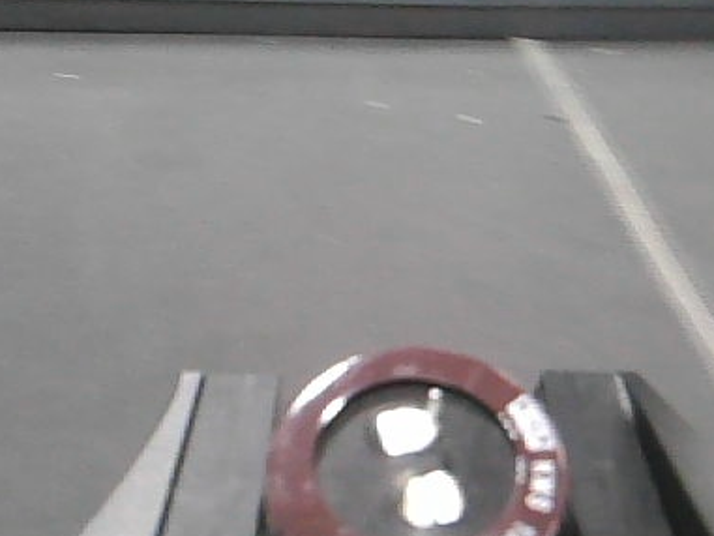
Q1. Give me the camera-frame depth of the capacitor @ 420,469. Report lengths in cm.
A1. About 9.7 cm

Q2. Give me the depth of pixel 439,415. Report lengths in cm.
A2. About 10.1 cm

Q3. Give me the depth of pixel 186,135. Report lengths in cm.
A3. About 81.8 cm

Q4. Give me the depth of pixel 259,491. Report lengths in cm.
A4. About 9.5 cm

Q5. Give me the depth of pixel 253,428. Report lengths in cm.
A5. About 10.6 cm

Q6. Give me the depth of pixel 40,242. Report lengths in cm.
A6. About 68.0 cm

